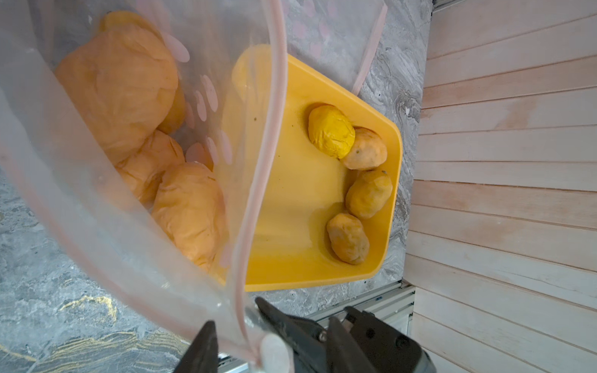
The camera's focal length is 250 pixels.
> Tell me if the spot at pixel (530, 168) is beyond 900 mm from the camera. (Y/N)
N.
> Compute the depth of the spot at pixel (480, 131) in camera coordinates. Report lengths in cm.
Maybe 64.2 cm.
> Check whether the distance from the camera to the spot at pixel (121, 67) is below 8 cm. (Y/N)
N.
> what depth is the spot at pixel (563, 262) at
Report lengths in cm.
It's about 55.2 cm away.
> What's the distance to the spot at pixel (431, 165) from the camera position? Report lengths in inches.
That's 28.0 in.
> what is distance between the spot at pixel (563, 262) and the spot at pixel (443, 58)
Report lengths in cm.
approx 48.9 cm
